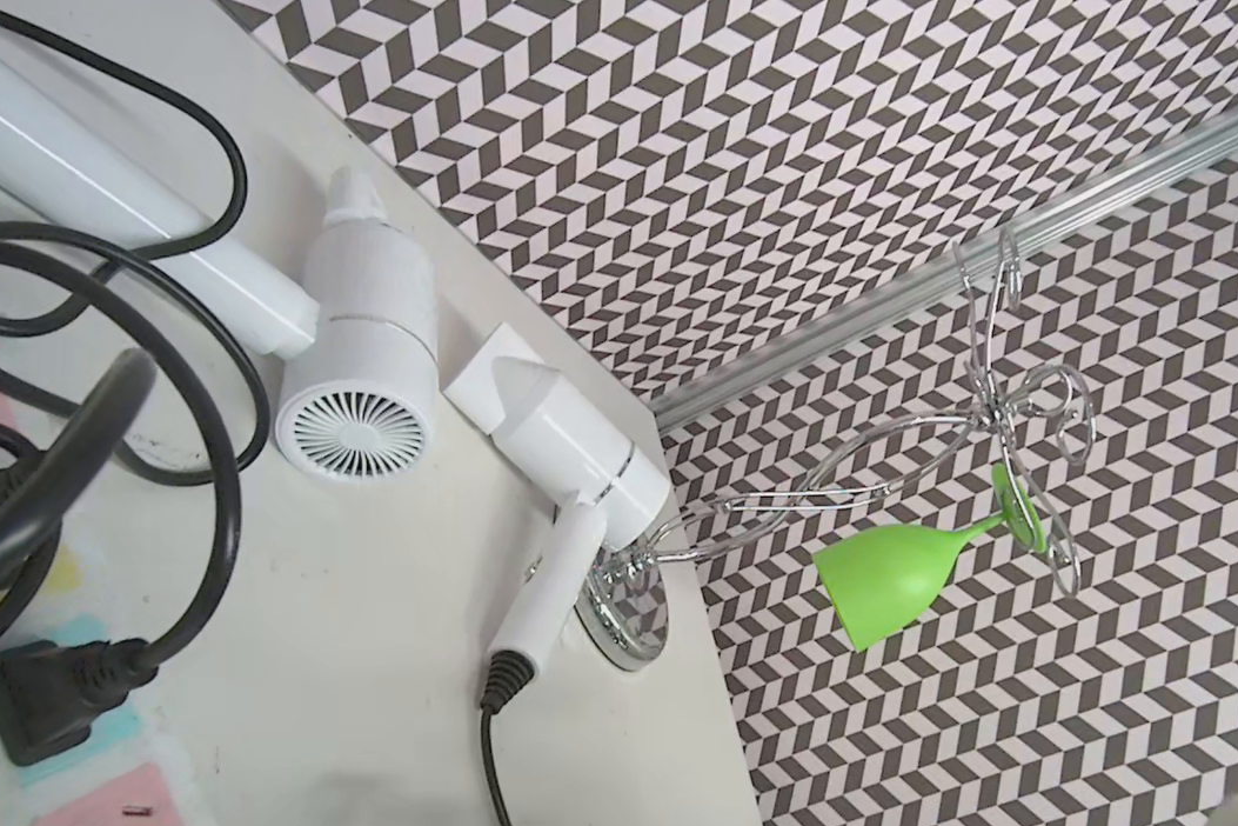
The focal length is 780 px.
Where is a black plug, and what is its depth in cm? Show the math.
Position in the image: (48, 686)
Opposite edges: (54, 645), (90, 735)
Apparent span = √((90 − 54)² + (735 − 645)²) = 97 px
True span ≈ 2.4 cm
Depth = focal length × true span / apparent span = 780 × 2.4 / 97 = 19.3 cm
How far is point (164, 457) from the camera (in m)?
0.31
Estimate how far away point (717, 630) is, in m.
0.93
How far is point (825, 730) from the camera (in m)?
0.85
